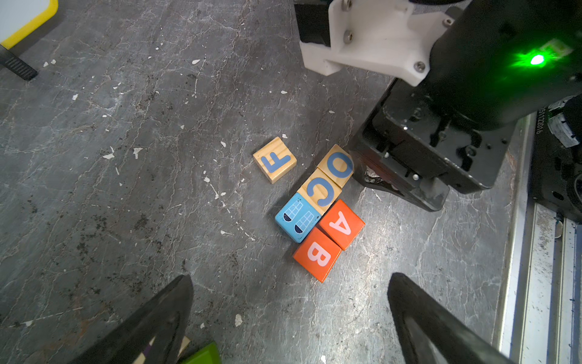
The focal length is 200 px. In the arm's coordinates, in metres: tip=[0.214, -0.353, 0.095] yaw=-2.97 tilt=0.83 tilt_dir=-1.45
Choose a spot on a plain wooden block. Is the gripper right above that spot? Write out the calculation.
Plain wooden block: at (336, 164)
Where the gripper would land: (284, 273)
Gap right in the picture ~ 0.048 m
Gap up in the picture ~ 0.088 m
Picture right, in the arm's axes = (cos(yaw), sin(yaw)) = (cos(-2.97), sin(-2.97)) = (-0.985, -0.171)
Picture up, in the arm's axes = (-sin(yaw), cos(yaw)) = (0.171, -0.985)
Move = gap right * picture right + gap up * picture up = 0.048 * (-0.985, -0.171) + 0.088 * (0.171, -0.985) = (-0.032, -0.095) m
New position = tip + move = (0.214, -0.353) + (-0.032, -0.095) = (0.182, -0.448) m
Distance to move = sqrt((-0.032)**2 + (-0.095)**2) = 0.100 m
Lined up (within 0.02 m)? 0.100 >= 0.02, so no
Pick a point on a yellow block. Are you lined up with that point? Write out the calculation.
Yellow block: at (320, 190)
Where the gripper would land: (284, 273)
Gap right in the picture ~ 0.031 m
Gap up in the picture ~ 0.065 m
Picture right, in the arm's axes = (cos(yaw), sin(yaw)) = (cos(-2.97), sin(-2.97)) = (-0.985, -0.171)
Picture up, in the arm's axes = (-sin(yaw), cos(yaw)) = (0.171, -0.985)
Move = gap right * picture right + gap up * picture up = 0.031 * (-0.985, -0.171) + 0.065 * (0.171, -0.985) = (-0.019, -0.069) m
New position = tip + move = (0.214, -0.353) + (-0.019, -0.069) = (0.195, -0.422) m
Distance to move = sqrt((-0.019)**2 + (-0.069)**2) = 0.072 m
Lined up (within 0.02 m)? 0.072 >= 0.02, so no
